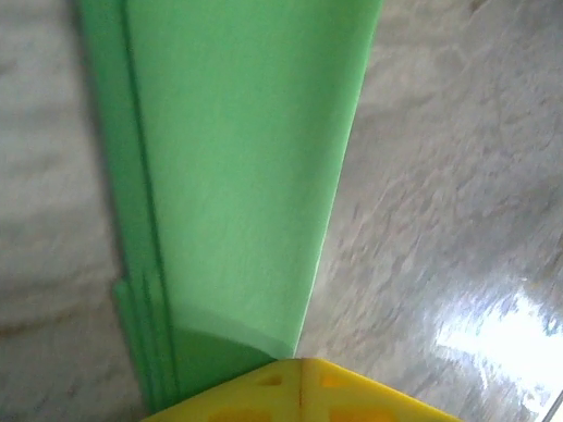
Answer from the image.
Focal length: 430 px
**how about the spot at <233, 389>, is it farther than 20 cm from the camera
Yes or no?**
No.

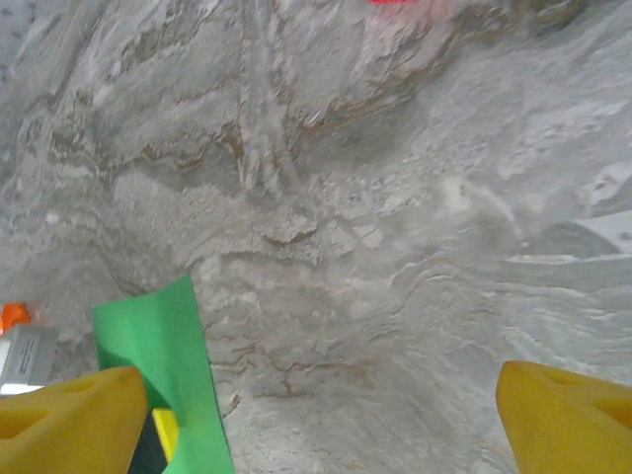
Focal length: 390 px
**how about the spot at <342, 215>, is it farther than 26 cm from the camera
Yes or no?**
No.

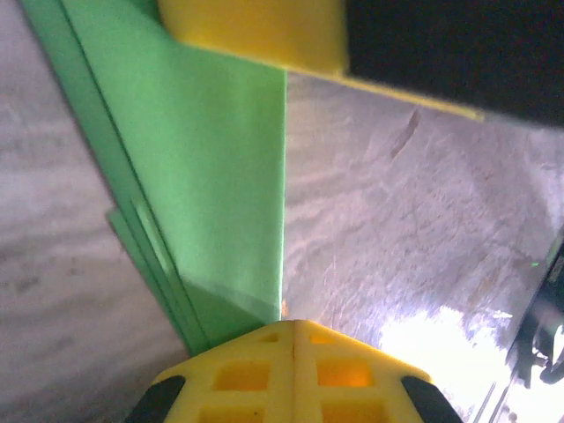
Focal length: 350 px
**how about the spot at <302, 212>, is it farther than 20 cm from the camera
Yes or no?**
No.

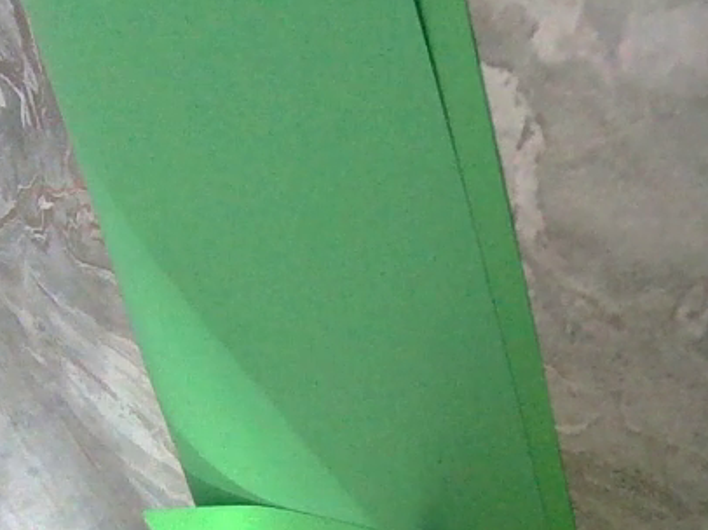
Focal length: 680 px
**how about the spot at <396, 351>, is it farther than 10 cm from the camera
Yes or no?**
No.

